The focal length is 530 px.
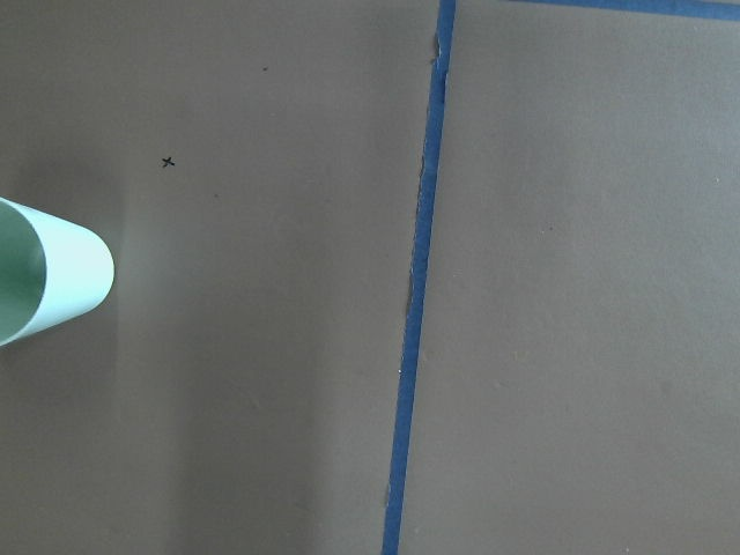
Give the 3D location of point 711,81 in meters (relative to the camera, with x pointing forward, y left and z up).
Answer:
(0.327, -0.209, 0.119)

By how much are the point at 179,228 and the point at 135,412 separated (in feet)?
0.395

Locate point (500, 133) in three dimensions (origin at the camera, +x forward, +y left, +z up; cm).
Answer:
(33.1, -8.0, 8.8)

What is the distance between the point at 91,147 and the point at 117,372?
14.4cm

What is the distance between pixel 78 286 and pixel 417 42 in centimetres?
24.4

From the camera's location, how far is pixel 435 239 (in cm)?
33.3

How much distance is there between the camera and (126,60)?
13.27 inches

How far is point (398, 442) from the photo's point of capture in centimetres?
33.6

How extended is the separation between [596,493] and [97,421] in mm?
318

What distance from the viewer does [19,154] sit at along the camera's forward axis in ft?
1.115

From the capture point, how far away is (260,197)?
336mm

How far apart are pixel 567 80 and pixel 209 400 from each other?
30.0 centimetres

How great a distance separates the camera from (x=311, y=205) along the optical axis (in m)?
0.335

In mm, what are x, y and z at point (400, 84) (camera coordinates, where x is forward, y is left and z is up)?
(332, -18, 119)

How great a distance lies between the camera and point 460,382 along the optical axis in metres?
0.334

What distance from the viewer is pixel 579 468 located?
333 mm

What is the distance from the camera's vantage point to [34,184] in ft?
1.115

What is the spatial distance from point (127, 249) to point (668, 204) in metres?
0.339
